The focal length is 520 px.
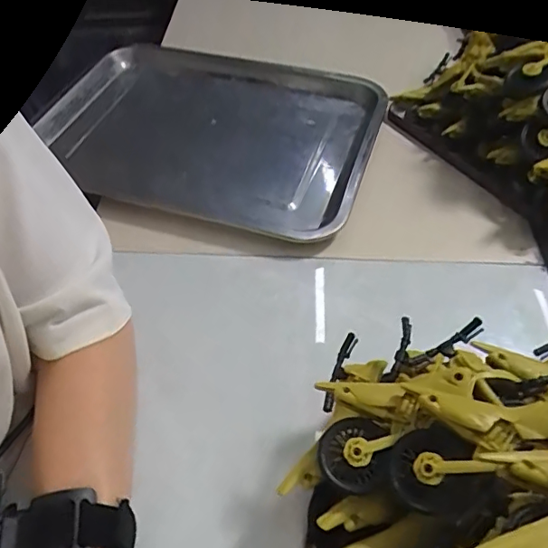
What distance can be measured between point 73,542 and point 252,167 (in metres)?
0.36

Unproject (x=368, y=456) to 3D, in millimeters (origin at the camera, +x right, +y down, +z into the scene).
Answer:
(48, 93, 264)

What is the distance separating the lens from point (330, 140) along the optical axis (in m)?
0.54

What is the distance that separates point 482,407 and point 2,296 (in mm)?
255

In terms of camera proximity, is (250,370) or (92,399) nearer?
(92,399)

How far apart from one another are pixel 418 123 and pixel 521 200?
132 millimetres

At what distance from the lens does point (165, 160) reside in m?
0.51

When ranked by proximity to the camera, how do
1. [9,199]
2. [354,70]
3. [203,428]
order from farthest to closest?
1. [354,70]
2. [203,428]
3. [9,199]

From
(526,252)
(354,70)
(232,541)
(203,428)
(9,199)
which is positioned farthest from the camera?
(354,70)

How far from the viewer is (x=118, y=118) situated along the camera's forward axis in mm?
564

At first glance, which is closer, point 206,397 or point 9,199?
point 9,199

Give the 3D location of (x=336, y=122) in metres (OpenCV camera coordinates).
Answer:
(0.067, -0.161, 0.553)

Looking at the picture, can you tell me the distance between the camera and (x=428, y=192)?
0.51 m

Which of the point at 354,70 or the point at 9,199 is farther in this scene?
the point at 354,70

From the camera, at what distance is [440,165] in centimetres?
51.3

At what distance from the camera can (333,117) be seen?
563mm

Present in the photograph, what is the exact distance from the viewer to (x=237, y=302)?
1.377ft

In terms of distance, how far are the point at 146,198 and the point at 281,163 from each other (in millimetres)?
138

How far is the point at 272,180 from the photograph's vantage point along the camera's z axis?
0.50m

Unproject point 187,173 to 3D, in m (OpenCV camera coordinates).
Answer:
(-0.083, -0.097, 0.499)

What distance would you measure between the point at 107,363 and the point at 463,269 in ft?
0.95

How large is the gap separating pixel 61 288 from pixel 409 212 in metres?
0.38

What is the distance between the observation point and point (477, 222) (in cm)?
47.1
